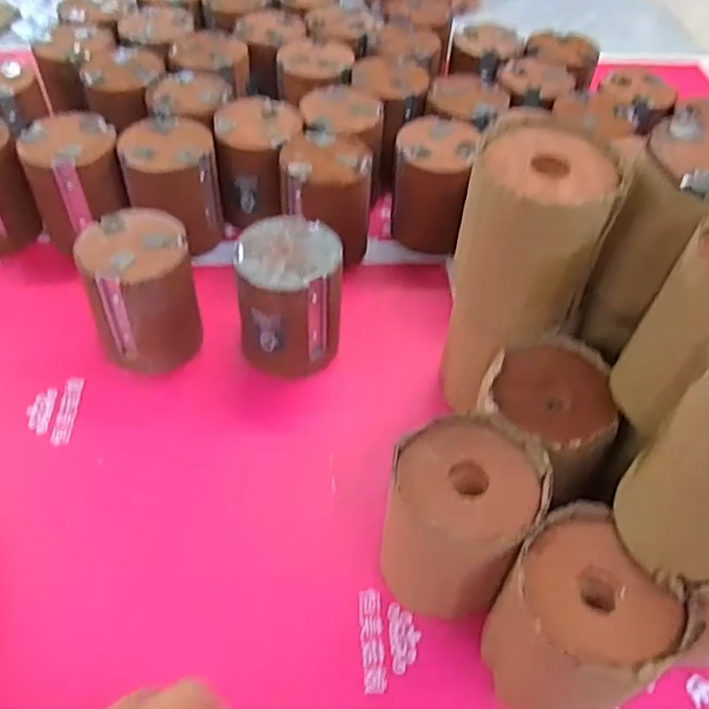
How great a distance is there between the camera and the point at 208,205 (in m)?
0.608

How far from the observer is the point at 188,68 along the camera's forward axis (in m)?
0.658

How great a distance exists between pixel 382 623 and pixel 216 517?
0.461 ft

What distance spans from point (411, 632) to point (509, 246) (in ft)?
0.791

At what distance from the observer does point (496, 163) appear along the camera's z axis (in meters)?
0.377

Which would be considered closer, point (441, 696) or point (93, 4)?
point (441, 696)

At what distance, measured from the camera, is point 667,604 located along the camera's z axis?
0.328 metres

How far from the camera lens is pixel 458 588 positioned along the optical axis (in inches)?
14.70

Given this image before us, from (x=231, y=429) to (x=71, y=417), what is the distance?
11.8 centimetres

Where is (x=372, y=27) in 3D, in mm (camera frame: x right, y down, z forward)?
(20, -354, 725)

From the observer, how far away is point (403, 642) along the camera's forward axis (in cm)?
40.8

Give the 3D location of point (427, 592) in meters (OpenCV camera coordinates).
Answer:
(0.042, 0.138, 0.387)

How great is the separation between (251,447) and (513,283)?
233mm

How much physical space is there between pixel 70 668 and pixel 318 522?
6.82 inches

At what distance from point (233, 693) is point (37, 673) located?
117 mm

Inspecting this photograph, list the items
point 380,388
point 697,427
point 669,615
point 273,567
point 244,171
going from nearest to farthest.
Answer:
point 697,427, point 669,615, point 273,567, point 380,388, point 244,171

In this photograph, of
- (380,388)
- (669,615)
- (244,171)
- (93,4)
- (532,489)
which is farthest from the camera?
(93,4)

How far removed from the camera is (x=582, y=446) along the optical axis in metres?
0.376

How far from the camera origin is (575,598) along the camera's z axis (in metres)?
0.329

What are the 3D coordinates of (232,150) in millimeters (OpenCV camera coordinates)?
(-107, -177, 587)

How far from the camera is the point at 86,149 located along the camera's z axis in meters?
0.558

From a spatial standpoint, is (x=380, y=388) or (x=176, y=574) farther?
(x=380, y=388)
